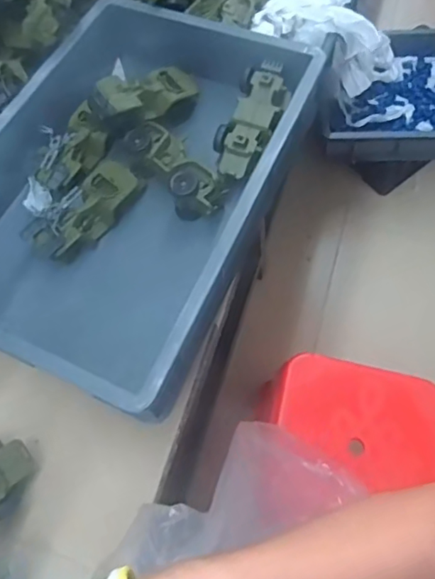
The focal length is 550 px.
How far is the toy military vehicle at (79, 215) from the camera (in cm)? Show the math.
Endpoints: (41, 252), (132, 172)
Real size: about 18.7 cm
Apparent size = sqrt((132 - 41)^2 + (252 - 172)^2) = 121 px
Depth = focal length * real size / apparent size = 550 * 18.7 / 121 = 85.0 cm
